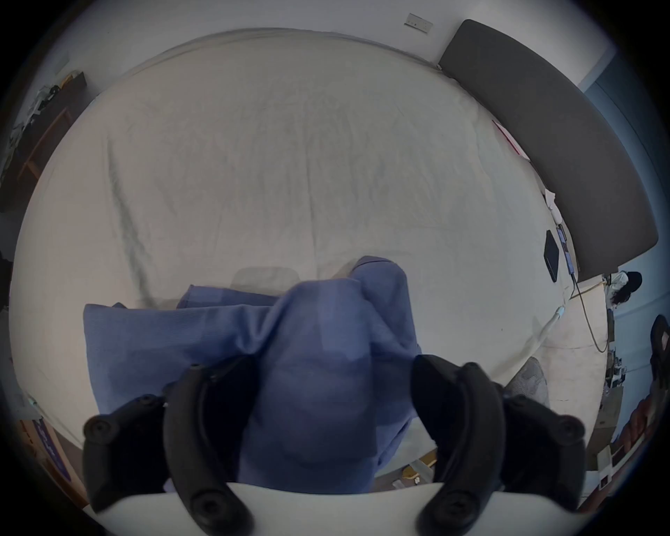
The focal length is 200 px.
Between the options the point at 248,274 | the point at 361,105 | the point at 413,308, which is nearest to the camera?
the point at 248,274

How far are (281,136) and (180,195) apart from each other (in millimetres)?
128

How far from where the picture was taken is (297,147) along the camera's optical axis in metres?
0.188

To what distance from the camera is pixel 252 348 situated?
0.345ft

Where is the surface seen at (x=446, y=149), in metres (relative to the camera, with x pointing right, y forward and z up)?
(0.188, 0.263, 0.203)

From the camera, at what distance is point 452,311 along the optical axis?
6.80 inches

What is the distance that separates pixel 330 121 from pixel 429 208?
16.8 cm

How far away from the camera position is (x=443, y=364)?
0.263 feet

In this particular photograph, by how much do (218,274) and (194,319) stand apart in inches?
1.79

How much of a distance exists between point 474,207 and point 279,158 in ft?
0.866

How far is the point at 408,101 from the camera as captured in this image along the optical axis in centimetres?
30.1

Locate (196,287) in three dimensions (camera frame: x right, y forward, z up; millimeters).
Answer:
(-104, 126, -14)

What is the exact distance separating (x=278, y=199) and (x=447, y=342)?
0.673 ft

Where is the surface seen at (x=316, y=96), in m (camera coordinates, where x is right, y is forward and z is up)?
(-0.029, 0.232, 0.268)

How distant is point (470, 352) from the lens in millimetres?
165

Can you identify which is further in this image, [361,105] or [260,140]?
[361,105]

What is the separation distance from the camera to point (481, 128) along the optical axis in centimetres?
38.9

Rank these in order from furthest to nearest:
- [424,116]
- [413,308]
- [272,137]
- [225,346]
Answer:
[424,116]
[272,137]
[413,308]
[225,346]

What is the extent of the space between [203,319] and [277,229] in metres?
0.090

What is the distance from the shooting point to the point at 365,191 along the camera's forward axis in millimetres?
189

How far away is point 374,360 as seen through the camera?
0.382ft

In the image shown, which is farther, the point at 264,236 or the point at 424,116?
the point at 424,116

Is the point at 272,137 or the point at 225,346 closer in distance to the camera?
the point at 225,346
